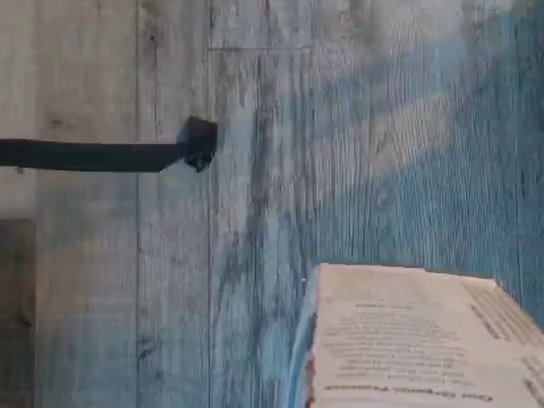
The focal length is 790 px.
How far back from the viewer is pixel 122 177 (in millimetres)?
531

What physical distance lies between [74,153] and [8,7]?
0.355 ft

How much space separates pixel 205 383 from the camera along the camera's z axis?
51.0 cm

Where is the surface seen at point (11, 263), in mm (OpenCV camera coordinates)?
(-170, 39, 526)

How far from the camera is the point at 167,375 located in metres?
0.512

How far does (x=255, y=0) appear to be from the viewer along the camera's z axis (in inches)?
21.42

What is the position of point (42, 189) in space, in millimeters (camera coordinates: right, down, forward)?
(-151, -9, 532)

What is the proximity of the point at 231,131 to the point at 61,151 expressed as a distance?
11.3 centimetres

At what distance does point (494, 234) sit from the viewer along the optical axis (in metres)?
0.517

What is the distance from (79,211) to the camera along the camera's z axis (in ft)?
1.736

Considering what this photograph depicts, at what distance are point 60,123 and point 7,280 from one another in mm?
109

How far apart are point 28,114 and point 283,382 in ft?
0.801

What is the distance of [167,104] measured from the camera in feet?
1.761

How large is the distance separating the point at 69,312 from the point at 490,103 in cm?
30.8

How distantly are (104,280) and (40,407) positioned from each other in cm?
9.1

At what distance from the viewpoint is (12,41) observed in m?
0.547

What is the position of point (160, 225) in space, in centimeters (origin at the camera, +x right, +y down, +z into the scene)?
(-7.3, 1.4, 52.6)

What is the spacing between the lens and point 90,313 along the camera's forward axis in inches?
20.44
